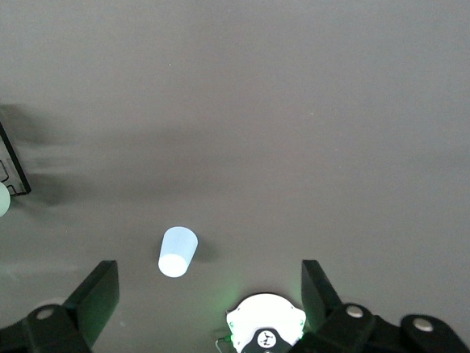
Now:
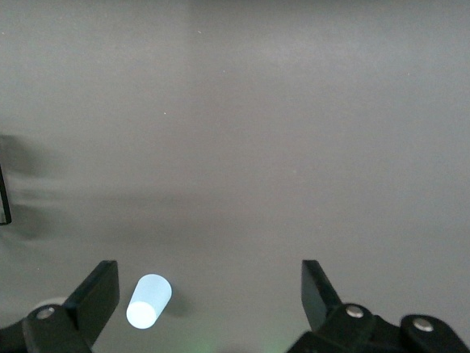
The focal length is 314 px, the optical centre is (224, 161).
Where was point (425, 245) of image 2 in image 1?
[446, 174]
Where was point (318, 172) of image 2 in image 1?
[337, 111]
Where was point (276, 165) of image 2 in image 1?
[293, 109]
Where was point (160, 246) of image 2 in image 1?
[181, 200]
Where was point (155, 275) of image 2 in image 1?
[179, 227]
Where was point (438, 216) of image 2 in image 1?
[462, 145]
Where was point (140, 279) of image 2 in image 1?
[165, 233]
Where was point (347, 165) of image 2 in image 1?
[367, 101]
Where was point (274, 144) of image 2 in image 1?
[290, 86]
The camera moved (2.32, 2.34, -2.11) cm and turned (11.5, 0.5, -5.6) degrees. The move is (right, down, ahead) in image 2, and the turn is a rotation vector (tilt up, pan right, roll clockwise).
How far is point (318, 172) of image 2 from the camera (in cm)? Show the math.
In image 1: (337, 111)
Lens distortion: small
Corrected for the turn = (337, 111) rotated by (-11.5, -0.5, 5.6) degrees = (334, 185)
Parallax in x = 334 - 318 = 16 px
Pixels from centre = 334 - 224 = 110 px
Depth = (focal length * move right - pixels from centre * move ahead) / parallax = (314 * 2.32 - 110 * (-2.11)) / 16 = (728.48 - (-232.1)) / 16 = 960.58 / 16 = 60.0 cm
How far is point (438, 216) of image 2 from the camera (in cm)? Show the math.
In image 1: (462, 145)
Lens distortion: small
Corrected for the turn = (462, 145) rotated by (-11.5, -0.5, 5.6) degrees = (459, 232)
Parallax in x = 459 - 438 = 21 px
Pixels from centre = 459 - 224 = 235 px
Depth = (focal length * move right - pixels from centre * move ahead) / parallax = (314 * 2.32 - 235 * (-2.11)) / 21 = (728.48 - (-495.85)) / 21 = 1224.33 / 21 = 58.3 cm
